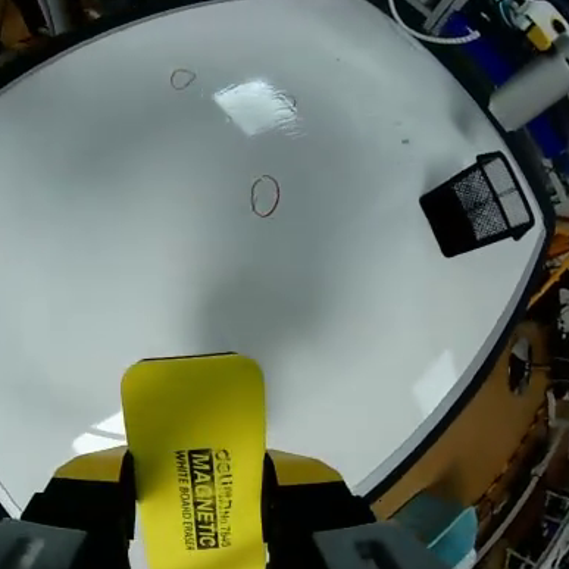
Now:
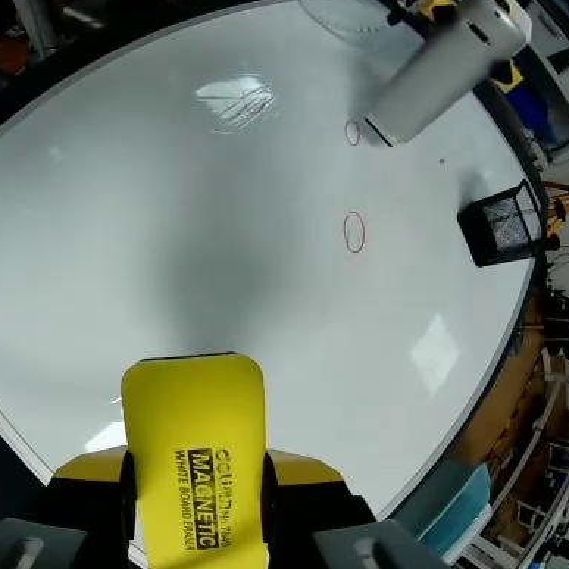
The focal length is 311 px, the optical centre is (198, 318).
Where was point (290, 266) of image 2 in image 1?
[180, 224]
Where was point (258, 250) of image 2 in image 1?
[148, 207]
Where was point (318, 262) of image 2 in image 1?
[214, 222]
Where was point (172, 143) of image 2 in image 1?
[96, 117]
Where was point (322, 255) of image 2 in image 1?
[221, 215]
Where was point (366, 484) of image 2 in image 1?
hidden
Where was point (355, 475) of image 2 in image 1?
hidden
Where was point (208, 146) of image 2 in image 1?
[125, 118]
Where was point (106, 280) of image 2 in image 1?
[15, 229]
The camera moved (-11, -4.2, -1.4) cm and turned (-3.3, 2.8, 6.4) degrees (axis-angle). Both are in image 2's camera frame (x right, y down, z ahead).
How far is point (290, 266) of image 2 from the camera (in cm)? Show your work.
In image 1: (180, 224)
Lens distortion: small
Without the rotation = (180, 224) rotated by (3.3, -2.8, -6.4) degrees = (153, 207)
Parallax in x = 153 − 290 = -137 px
Pixels from centre = 153 − 198 = -45 px
Depth = (focal length × move right − pixels from centre × move ahead) ÷ parallax = (311 × (-11) − (-45) × (-1.4)) ÷ (-137) = (-3421 − 63) ÷ (-137) = -3484 ÷ (-137) = 25.4 cm
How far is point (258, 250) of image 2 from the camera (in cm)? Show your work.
In image 1: (148, 207)
Lens distortion: too large to triangulate
Depth ≈ 24.2 cm
